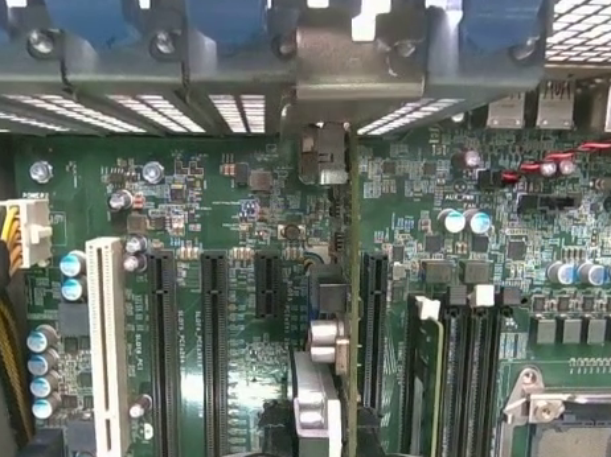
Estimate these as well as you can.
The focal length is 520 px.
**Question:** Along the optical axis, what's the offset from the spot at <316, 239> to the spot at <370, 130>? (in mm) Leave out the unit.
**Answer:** -31

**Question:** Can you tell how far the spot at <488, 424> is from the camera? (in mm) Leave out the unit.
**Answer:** 213

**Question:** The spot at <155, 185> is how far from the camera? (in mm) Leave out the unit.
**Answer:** 197

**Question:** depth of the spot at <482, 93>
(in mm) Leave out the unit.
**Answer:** 101

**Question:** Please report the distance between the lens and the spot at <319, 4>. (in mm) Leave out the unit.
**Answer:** 90

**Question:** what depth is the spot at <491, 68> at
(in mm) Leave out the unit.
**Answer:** 93

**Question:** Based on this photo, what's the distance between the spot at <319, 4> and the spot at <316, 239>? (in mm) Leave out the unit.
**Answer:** 121

